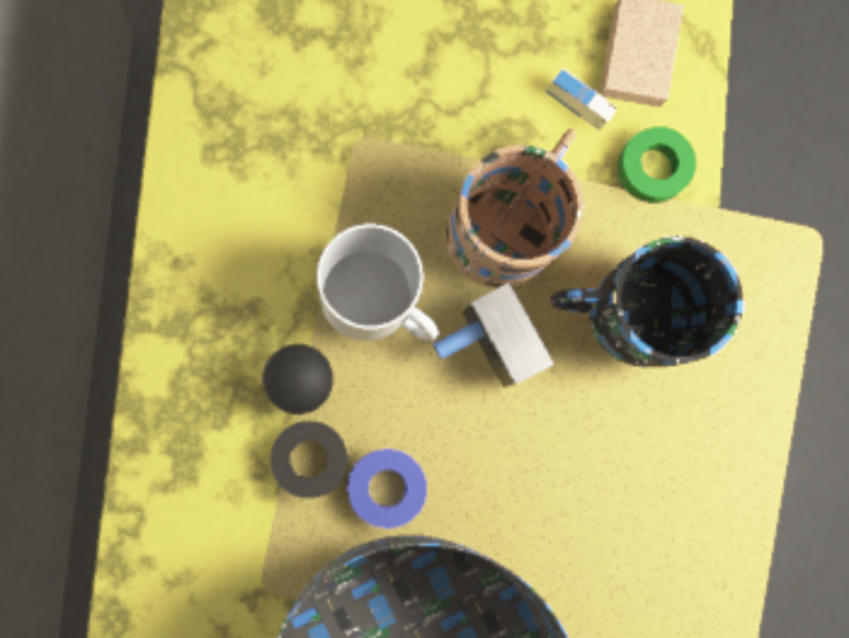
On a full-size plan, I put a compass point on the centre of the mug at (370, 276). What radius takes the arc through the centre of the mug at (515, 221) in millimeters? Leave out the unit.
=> 128
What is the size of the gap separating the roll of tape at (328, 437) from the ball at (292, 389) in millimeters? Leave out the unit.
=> 6
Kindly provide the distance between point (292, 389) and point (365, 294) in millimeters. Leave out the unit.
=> 116
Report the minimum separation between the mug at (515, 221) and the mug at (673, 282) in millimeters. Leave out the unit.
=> 22
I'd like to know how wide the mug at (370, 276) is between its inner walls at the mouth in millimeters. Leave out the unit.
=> 78
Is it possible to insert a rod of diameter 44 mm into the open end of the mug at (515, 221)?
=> Yes
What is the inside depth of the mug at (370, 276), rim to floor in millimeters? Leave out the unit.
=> 85
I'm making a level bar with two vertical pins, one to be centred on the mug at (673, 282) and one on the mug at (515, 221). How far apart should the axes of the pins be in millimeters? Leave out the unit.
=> 141
